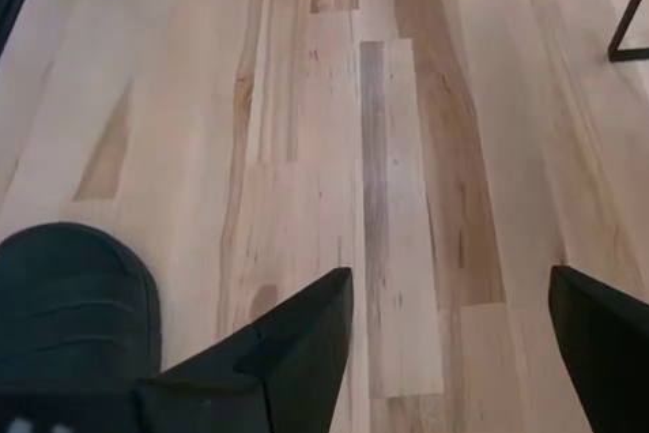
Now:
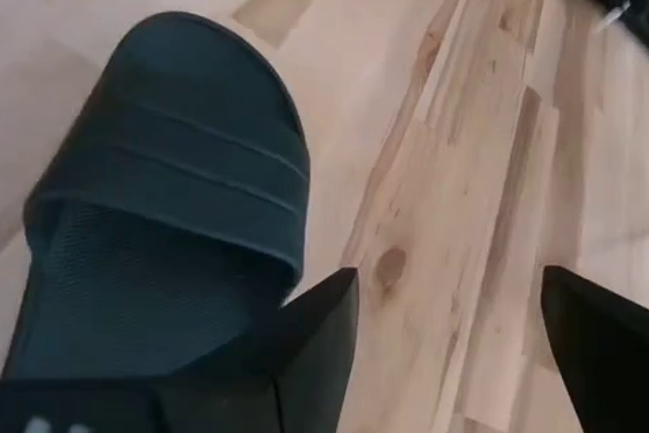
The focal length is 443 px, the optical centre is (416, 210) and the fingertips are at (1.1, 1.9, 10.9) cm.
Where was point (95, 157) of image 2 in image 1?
out of view
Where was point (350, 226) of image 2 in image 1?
[217, 293]
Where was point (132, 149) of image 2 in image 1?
out of view
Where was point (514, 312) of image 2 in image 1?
[416, 267]
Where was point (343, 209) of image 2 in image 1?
[206, 283]
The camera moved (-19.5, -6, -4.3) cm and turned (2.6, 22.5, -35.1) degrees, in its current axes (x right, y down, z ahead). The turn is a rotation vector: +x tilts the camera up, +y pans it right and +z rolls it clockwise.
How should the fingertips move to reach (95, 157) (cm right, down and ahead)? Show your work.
Match in image 1: out of view, so can't triangulate
Depth ≈ 14.4 cm
Right of the camera ≈ -10.6 cm
Down from the camera ≈ -1.8 cm
From the fingertips = (right, down, depth) - fingertips = (-10.6, -1.8, 14.4) - (1.1, 1.9, 10.9) = (-11.7, -3.7, 3.5) cm
Between the fingers? no
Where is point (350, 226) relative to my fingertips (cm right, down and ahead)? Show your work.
Match in image 1: (217, 293)
Lens distortion: small
Without the rotation = (217, 293) rotated by (-2.6, -22.5, 35.1) degrees = (-69, 105)
Parallax in x = -69 - 350 = -419 px
Pixels from centre = -69 - 416 = -485 px
Depth = (focal length × move right - pixels from centre × move ahead) / parallax = (443 × (-19.5) - (-485) × (-4.3)) / (-419) = (-8638.5 - 2085.5) / (-419) = -10724 / (-419) = 25.6 cm
Right of the camera = (x - centre x) × depth / focal length = (350 - 416) × 25.6 / 443 = -3.8 cm
Down from the camera = (y - centre y) × depth / focal length = (226 - 210) × 25.6 / 443 = 0.9 cm
From the fingertips = (right, down, depth) - fingertips = (-3.8, 0.9, 25.6) - (1.1, 1.9, 10.9) = (-4.9, -1.0, 14.7) cm
Between the fingers? no
